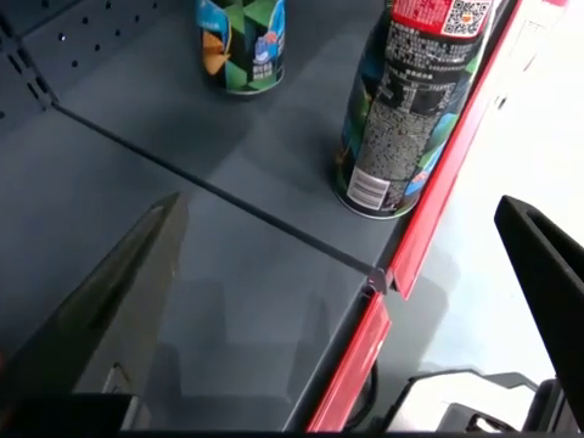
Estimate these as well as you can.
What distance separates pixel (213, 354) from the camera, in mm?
235
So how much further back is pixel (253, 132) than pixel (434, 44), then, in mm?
152
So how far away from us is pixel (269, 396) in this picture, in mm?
223
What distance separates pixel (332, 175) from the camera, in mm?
304
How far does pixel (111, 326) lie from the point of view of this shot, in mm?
79
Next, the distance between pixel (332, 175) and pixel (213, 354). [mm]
151
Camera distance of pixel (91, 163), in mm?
306
